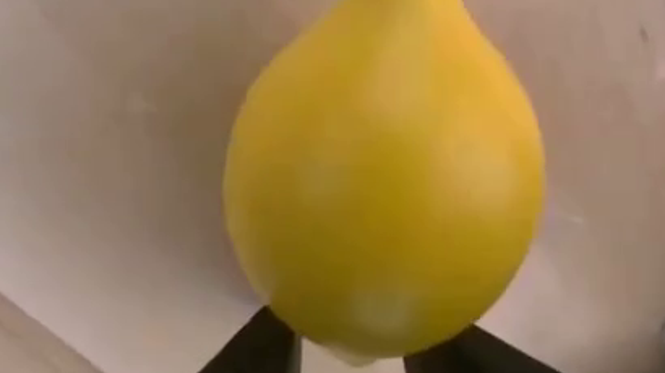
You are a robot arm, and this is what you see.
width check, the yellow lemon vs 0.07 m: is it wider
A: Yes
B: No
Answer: B
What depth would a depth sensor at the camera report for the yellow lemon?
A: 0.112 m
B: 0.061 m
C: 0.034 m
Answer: B
